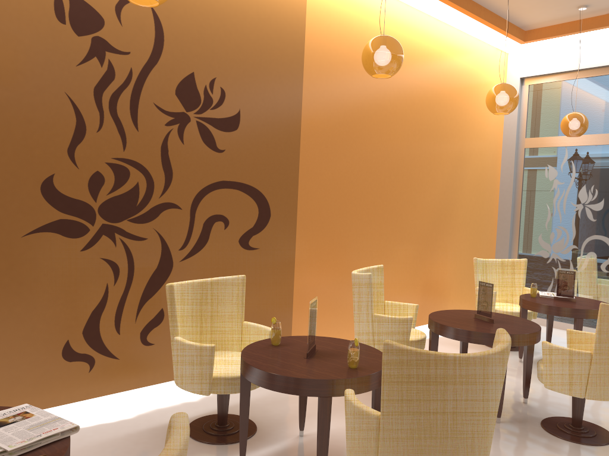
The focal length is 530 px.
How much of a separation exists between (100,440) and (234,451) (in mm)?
862

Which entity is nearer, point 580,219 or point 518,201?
point 580,219

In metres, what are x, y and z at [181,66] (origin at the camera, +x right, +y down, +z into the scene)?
(-0.95, -1.26, 4.10)

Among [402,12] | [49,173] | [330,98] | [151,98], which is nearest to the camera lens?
[49,173]

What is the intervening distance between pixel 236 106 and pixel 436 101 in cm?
303

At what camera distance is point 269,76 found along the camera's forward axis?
4.70 metres

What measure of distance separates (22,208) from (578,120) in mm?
5744

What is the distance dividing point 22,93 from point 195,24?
1.45 metres

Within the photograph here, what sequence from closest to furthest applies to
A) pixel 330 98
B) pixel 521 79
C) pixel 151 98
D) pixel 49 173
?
pixel 49 173, pixel 151 98, pixel 330 98, pixel 521 79

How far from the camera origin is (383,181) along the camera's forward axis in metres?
5.91

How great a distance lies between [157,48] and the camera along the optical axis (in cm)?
396

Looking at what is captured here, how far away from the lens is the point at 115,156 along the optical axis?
379cm

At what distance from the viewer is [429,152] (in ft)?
21.2

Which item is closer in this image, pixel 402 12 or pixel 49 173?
pixel 49 173

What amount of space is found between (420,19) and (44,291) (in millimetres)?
4985

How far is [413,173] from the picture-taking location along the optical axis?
6.27m

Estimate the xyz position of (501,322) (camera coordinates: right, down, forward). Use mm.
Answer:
(1608, 769, 4301)

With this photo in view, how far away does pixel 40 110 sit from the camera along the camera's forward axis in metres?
3.43

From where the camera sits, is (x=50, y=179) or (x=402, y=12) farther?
(x=402, y=12)

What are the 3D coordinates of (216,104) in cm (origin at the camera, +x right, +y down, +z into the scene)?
(-72, -102, 434)

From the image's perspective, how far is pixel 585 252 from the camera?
6993 mm

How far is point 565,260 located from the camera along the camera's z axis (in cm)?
718

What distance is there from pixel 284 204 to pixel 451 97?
10.2ft
